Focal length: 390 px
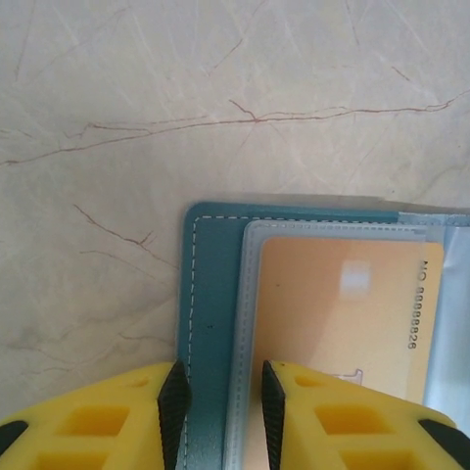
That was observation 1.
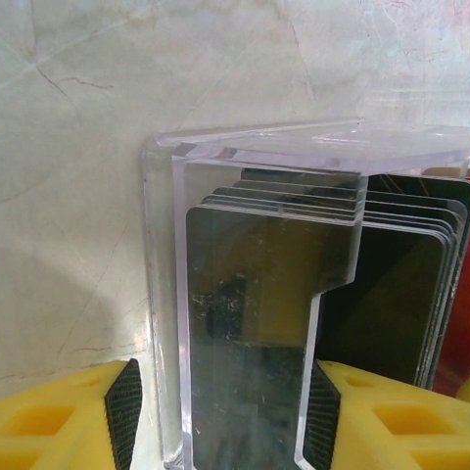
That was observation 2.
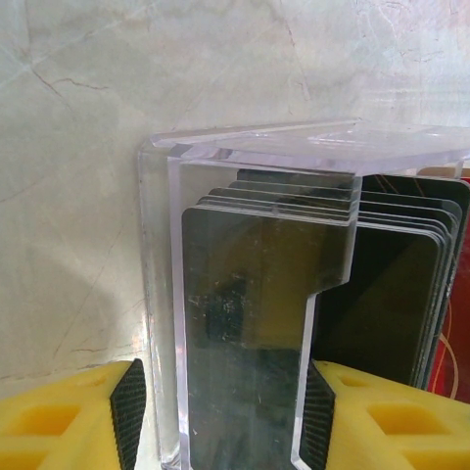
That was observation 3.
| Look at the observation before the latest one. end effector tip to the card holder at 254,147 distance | 61 millimetres |
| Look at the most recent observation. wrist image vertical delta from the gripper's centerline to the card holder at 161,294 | Up: 12 millimetres |
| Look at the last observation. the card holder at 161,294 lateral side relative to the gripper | Left |
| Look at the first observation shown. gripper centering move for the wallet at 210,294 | Left: 3 millimetres / up: 19 millimetres |
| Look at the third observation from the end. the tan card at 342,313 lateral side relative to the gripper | Right |
